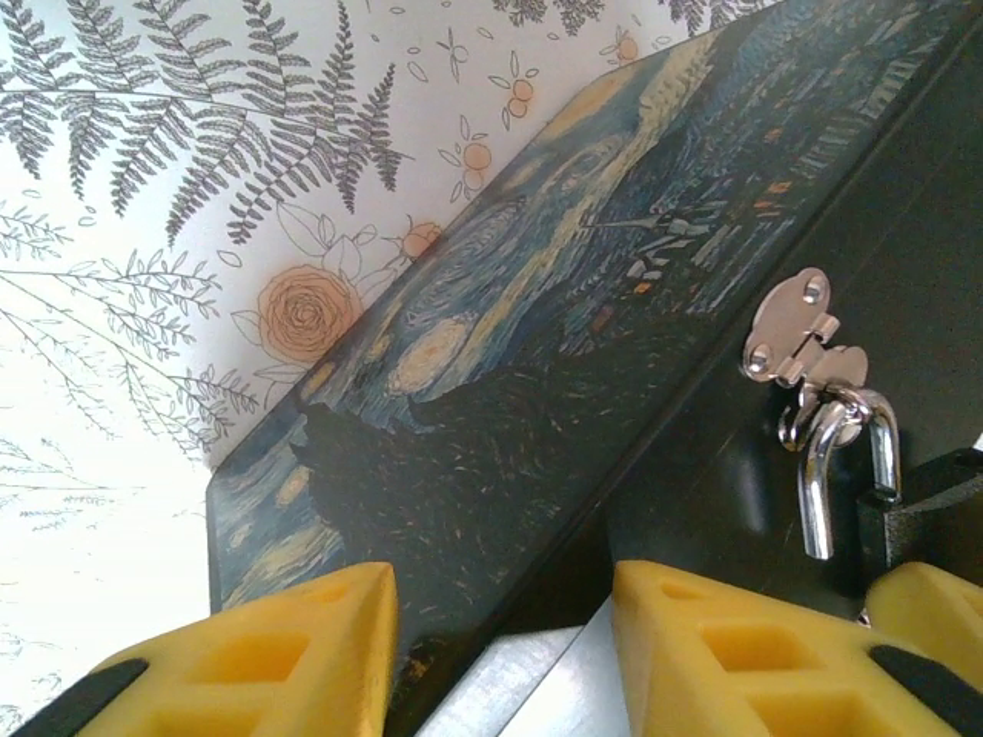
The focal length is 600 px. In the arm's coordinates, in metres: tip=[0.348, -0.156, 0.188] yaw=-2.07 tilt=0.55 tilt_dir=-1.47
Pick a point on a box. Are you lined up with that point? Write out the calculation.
Box: pixel (507, 399)
Where the gripper would land: (508, 588)
Gap right in the image ≈ 0.017 m
Gap up in the image ≈ 0.023 m
Image right, in the arm's axes = (cos(yaw), sin(yaw)) = (cos(-2.07), sin(-2.07)) = (-0.479, -0.878)
Image up, in the arm's axes = (-sin(yaw), cos(yaw)) = (0.878, -0.479)
Move = gap right × image right + gap up × image up = 0.017 × (-0.479, -0.878) + 0.023 × (0.878, -0.479) = (0.012, -0.026) m
Target = tip + move = (0.348, -0.156) + (0.012, -0.026) = (0.360, -0.182) m
Length of the move = √(0.012² + (-0.026)²) = 0.029 m
Lined up (within 0.02 m)? 0.029 ≥ 0.02, so no
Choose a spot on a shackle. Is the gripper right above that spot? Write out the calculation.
Shackle: pixel (837, 461)
Where the gripper would land: (508, 588)
Gap right in the image ≈ 0.070 m
Gap up in the image ≈ 0.012 m
Image right, in the arm's axes = (cos(yaw), sin(yaw)) = (cos(-2.07), sin(-2.07)) = (-0.479, -0.878)
Image up, in the arm's axes = (-sin(yaw), cos(yaw)) = (0.878, -0.479)
Move = gap right × image right + gap up × image up = 0.070 × (-0.479, -0.878) + 0.012 × (0.878, -0.479) = (-0.023, -0.067) m
Target = tip + move = (0.348, -0.156) + (-0.023, -0.067) = (0.325, -0.223) m
Length of the move = √((-0.023)² + (-0.067)²) = 0.071 m
Lined up (within 0.02 m)? 0.071 ≥ 0.02, so no
